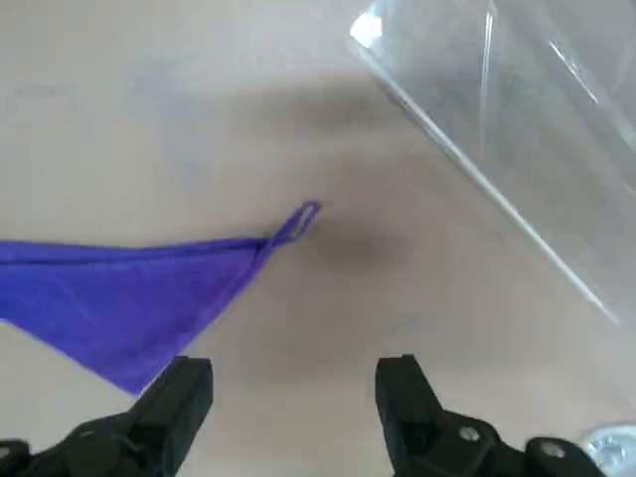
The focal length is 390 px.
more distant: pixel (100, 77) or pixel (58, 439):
Pixel (58, 439)
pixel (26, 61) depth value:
0.251 m
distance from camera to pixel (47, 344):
0.343 m
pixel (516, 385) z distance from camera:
0.357 m
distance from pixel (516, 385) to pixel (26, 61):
0.466 m
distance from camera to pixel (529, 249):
0.301 m
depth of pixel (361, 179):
0.280 m
